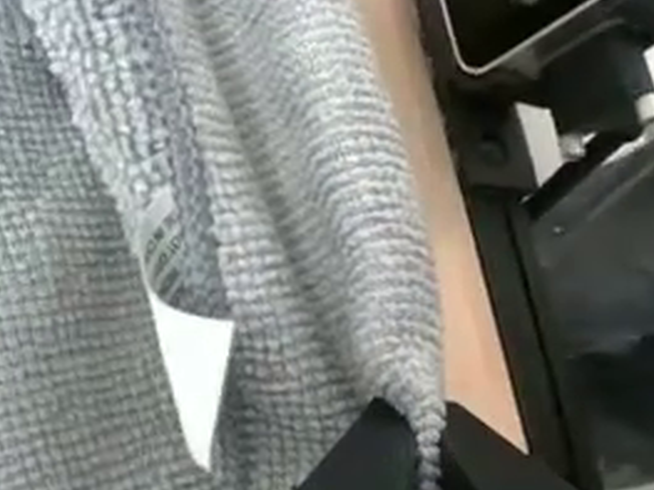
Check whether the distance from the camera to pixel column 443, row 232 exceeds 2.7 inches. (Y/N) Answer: Y
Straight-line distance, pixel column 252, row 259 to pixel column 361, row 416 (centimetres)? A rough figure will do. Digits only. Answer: 3
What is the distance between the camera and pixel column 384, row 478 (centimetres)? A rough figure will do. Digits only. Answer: 8
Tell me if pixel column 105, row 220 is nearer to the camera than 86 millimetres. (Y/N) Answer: N
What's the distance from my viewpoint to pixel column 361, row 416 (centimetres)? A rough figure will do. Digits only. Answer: 10
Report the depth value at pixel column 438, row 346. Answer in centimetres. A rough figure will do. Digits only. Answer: 10
